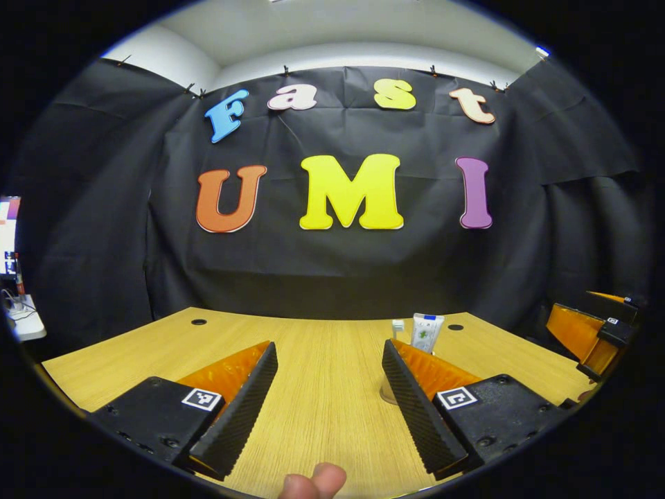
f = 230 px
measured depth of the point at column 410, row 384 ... 8.0 cm
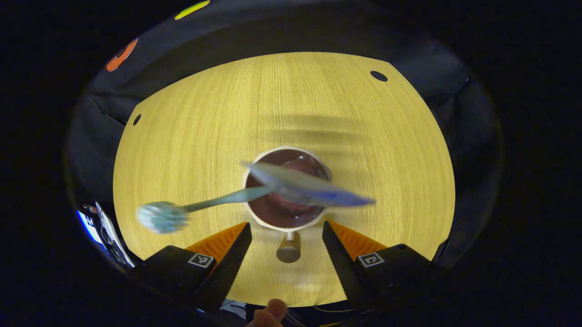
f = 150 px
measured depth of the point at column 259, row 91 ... 31.9 cm
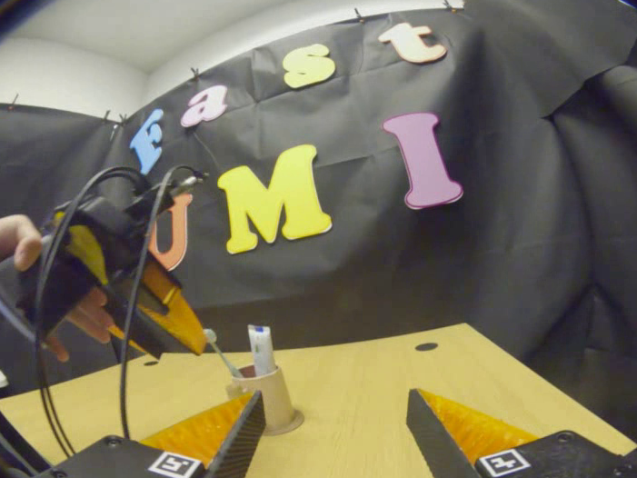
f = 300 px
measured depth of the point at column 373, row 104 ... 80.2 cm
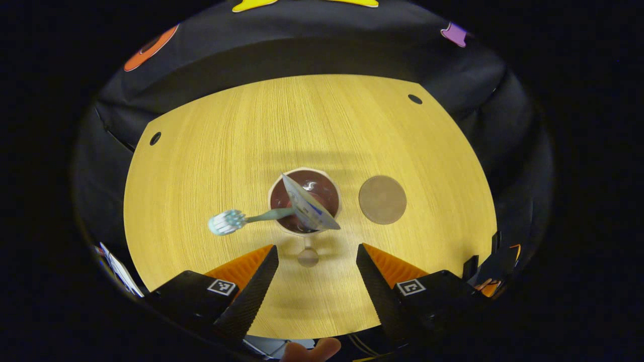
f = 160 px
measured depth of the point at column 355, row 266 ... 22.0 cm
